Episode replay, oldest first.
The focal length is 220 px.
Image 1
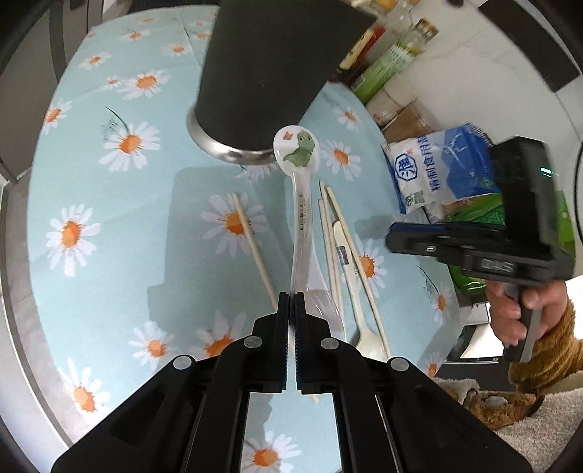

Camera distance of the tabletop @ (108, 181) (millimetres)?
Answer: 140 millimetres
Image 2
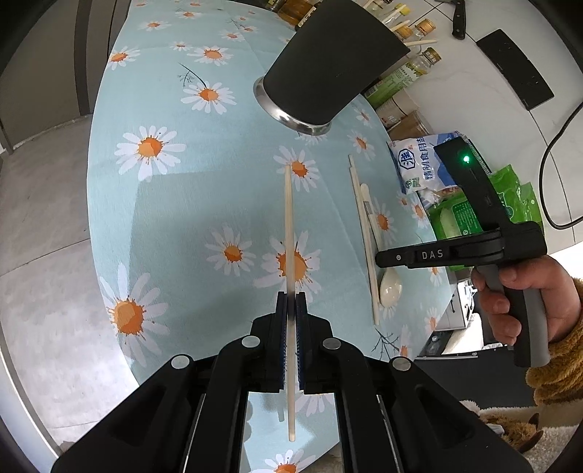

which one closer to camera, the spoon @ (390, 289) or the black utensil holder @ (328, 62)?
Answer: the black utensil holder
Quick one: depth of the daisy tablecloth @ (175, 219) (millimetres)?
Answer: 149 millimetres
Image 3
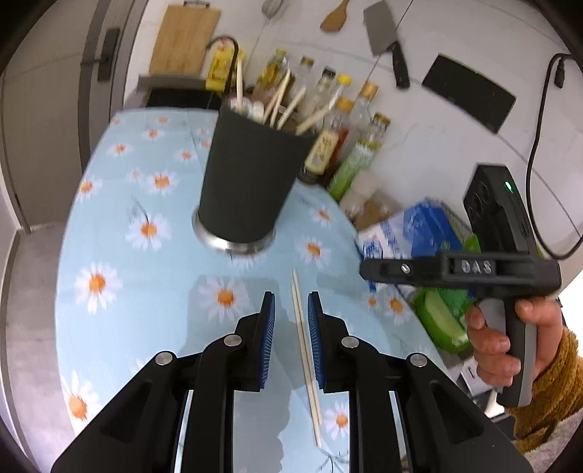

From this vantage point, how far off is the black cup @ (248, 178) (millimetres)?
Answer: 207 millimetres
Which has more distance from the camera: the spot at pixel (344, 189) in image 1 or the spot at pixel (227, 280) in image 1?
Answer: the spot at pixel (344, 189) in image 1
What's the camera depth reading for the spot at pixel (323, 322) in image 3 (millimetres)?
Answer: 96 millimetres
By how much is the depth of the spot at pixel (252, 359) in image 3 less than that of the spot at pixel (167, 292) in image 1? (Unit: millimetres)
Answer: 68 millimetres
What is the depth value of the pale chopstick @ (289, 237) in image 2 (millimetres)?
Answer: 137 millimetres
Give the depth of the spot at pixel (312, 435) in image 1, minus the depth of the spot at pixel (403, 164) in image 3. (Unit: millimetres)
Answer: -234 millimetres
